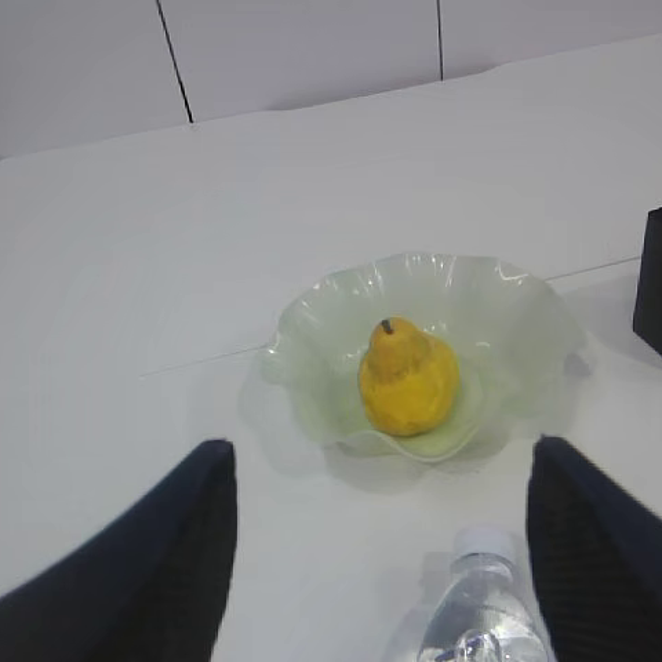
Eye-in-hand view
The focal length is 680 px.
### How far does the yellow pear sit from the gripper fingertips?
31.1 centimetres

